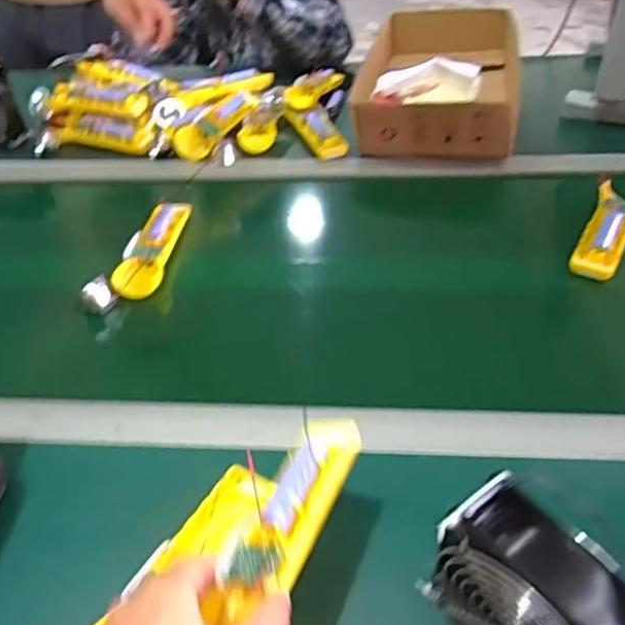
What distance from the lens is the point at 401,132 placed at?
0.818 meters

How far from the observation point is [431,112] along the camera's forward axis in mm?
790

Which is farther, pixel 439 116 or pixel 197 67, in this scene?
pixel 197 67

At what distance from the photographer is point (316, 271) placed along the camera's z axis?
1453 millimetres

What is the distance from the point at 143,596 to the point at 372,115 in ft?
2.228

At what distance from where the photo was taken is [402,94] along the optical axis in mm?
837

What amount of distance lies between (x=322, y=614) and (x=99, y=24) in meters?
1.323

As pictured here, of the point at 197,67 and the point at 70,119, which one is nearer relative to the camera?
the point at 70,119

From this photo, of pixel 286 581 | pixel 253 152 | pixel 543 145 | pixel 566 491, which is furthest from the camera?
pixel 543 145

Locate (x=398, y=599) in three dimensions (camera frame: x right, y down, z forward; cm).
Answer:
(5.9, 19.6, 42.2)

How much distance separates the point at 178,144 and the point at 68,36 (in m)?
0.683

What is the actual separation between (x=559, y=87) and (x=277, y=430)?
3.013ft

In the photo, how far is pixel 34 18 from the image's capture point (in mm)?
1301

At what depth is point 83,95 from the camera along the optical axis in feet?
3.029

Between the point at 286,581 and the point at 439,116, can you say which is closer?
the point at 286,581

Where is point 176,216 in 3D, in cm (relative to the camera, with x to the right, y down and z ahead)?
(-16.7, -11.7, 75.0)

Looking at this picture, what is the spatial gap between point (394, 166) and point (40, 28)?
927 mm

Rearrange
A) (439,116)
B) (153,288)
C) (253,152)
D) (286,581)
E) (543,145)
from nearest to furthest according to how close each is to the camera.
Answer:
1. (286,581)
2. (153,288)
3. (439,116)
4. (253,152)
5. (543,145)

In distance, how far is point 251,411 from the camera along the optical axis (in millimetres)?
573

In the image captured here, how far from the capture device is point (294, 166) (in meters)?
0.867

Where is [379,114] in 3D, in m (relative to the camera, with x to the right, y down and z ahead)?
(0.089, -0.263, 0.818)

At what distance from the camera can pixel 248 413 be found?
0.570 m

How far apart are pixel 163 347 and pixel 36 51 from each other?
712 mm
